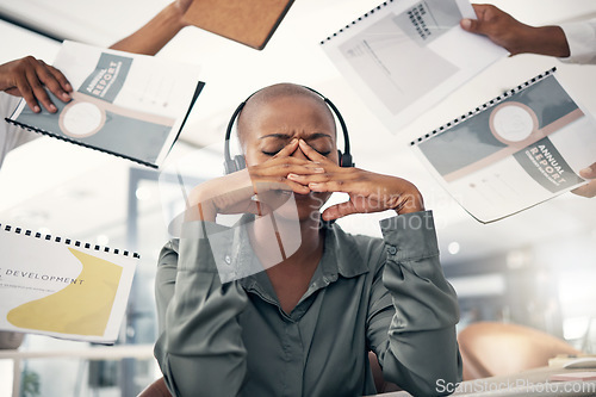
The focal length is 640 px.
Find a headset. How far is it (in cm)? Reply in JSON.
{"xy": [240, 159], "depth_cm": 98.7}
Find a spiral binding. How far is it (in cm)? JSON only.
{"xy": [484, 106], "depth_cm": 102.3}
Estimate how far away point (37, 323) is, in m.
0.924
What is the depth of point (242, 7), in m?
1.115
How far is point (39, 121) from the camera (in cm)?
96.1
